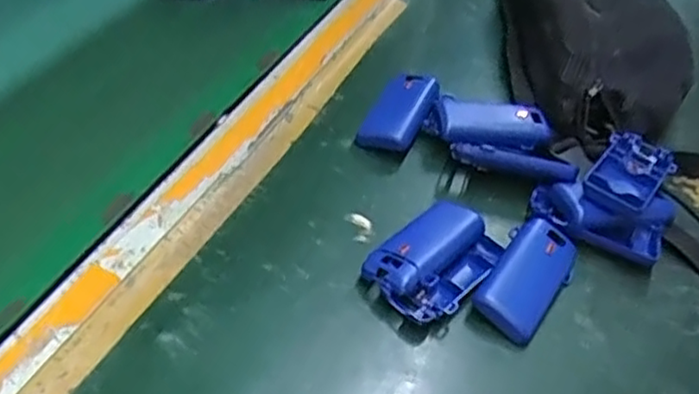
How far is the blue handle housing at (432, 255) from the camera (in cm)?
44.6
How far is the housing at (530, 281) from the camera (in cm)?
44.7
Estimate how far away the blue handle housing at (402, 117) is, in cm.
54.9
